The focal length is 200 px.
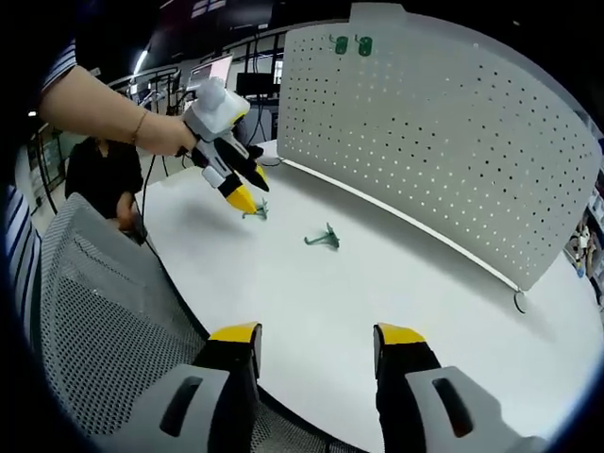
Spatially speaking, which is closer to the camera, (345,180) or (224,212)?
(224,212)

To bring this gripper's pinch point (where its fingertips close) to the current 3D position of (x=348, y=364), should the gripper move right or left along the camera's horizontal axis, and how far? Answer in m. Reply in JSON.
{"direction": "right", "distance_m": 0.024}

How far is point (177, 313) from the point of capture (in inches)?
7.80

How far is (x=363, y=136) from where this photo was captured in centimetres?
34.4

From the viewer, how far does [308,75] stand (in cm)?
34.0

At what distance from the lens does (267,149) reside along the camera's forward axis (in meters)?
0.59

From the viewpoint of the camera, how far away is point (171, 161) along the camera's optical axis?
2.18m

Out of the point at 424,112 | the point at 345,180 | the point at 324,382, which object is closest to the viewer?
the point at 324,382

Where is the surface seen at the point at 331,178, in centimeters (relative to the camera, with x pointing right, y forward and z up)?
(4.3, 46.0, 12.5)

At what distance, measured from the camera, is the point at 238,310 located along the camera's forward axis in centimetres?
20.1

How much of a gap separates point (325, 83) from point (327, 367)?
471mm

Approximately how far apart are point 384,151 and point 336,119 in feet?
0.40

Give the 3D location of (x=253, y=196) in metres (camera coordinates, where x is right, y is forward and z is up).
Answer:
(-0.118, 0.376, 0.069)

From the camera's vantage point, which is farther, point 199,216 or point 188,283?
point 199,216

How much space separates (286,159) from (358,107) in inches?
9.89

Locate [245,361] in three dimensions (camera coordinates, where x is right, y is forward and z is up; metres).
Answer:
(-0.028, 0.066, -0.053)

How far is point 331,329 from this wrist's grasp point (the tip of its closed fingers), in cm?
8.6

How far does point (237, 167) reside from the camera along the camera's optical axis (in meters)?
0.29

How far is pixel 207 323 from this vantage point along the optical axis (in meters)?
0.18

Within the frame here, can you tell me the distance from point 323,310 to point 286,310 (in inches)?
1.64

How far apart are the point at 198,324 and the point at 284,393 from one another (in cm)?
12.2

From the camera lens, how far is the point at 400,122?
11.21 inches

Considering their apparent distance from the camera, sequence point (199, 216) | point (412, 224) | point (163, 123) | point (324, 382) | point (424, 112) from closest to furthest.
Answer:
1. point (324, 382)
2. point (163, 123)
3. point (424, 112)
4. point (199, 216)
5. point (412, 224)

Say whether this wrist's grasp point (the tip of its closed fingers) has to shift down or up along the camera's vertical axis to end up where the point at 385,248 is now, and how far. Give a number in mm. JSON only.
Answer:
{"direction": "up", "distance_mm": 28}

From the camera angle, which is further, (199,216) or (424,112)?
(199,216)

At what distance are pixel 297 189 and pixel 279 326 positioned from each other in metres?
0.29

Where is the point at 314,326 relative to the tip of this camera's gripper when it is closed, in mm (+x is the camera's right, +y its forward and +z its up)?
(-10, 71, -47)
